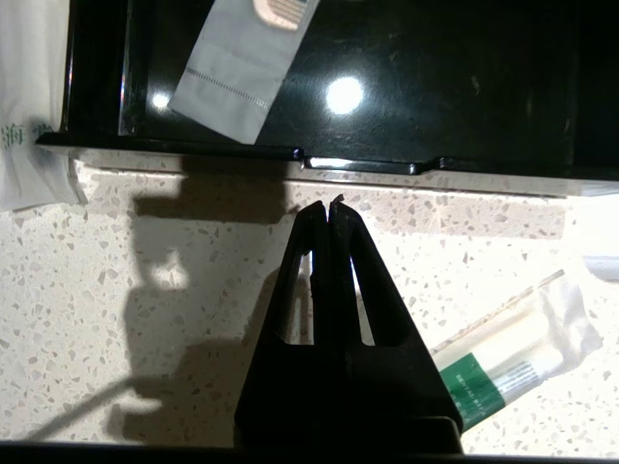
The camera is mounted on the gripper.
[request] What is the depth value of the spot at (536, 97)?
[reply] 7.5 inches
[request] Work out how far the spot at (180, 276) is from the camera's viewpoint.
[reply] 7.3 inches
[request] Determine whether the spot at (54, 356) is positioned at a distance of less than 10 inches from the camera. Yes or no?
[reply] yes
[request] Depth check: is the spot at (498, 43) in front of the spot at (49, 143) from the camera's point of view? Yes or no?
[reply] no
